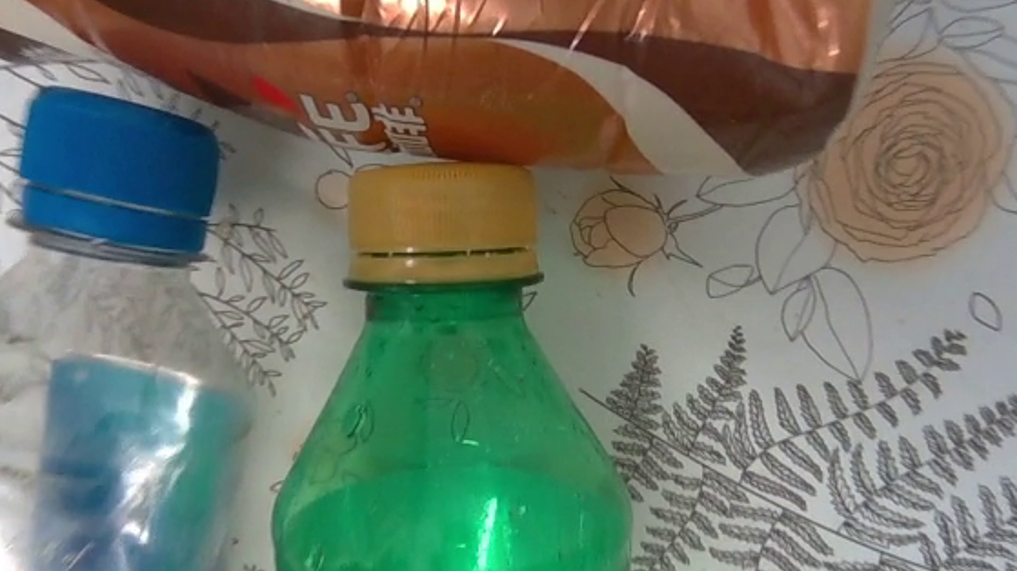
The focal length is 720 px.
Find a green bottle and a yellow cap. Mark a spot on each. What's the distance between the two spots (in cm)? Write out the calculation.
Green bottle: pixel (455, 519), depth ≈ 10.1 cm
Yellow cap: pixel (444, 219), depth ≈ 10.3 cm
Offset in the image plane ≈ 4.3 cm
Depth offset = 10.3 - 10.1 = 0.2 cm
Distance = √(offset in the image plane² + depth offset²) = √(4.3² + 0.2²) = 4.3 cm
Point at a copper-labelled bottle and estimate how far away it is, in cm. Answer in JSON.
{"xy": [399, 10], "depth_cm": 8.8}
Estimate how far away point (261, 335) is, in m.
0.153
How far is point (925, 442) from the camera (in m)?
0.152
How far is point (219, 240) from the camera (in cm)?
14.9
